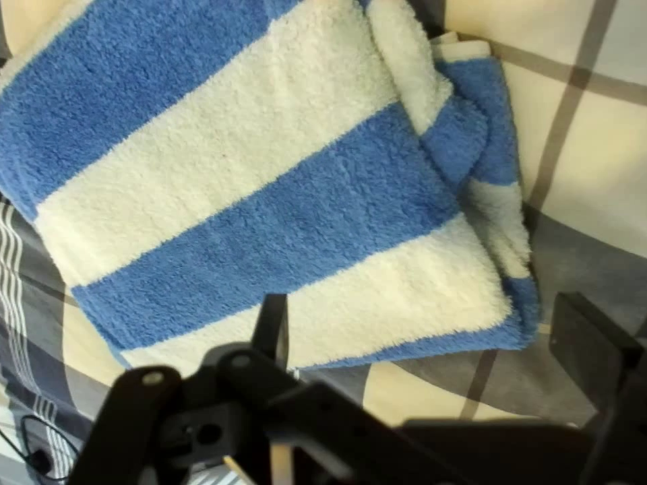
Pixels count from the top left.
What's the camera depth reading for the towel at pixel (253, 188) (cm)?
31.3
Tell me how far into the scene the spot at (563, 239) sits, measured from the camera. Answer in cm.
28.1
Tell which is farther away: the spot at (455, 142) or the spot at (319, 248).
spot at (319, 248)
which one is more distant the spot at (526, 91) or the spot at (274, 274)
spot at (274, 274)
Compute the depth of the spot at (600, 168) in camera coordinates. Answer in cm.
25.5
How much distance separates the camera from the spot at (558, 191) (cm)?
27.1
